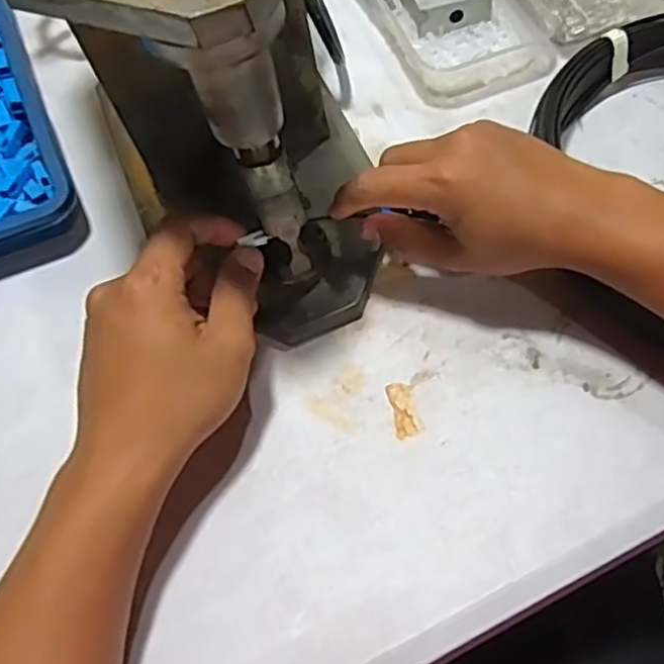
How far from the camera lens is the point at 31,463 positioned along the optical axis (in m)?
0.42

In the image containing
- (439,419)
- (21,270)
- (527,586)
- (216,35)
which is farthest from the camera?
(21,270)

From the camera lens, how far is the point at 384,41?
542mm

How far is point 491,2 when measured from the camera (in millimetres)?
532

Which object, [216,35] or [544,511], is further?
[544,511]

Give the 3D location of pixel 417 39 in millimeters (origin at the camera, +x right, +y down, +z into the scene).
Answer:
(70, -237, 533)

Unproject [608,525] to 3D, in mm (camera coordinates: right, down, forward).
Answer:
(146, 101, 350)

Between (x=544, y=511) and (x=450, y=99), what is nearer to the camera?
(x=544, y=511)

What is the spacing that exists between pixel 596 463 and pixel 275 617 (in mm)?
182

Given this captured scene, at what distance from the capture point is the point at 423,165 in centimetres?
34.4

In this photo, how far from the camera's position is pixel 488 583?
0.35 m

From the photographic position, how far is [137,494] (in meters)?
0.34

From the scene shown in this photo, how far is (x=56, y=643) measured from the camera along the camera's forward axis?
0.31m

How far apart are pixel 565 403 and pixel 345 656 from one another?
0.17 meters

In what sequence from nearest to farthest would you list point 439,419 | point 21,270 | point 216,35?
point 216,35 < point 439,419 < point 21,270

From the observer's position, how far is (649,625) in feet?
1.62

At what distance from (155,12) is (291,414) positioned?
23.1cm

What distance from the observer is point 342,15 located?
561 mm

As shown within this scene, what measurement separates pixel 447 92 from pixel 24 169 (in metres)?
0.30

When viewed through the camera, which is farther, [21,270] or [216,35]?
[21,270]

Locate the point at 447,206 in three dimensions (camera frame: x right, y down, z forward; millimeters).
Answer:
(60, -65, 345)

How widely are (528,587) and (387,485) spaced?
8.9 cm

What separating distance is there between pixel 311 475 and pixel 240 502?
0.04 meters
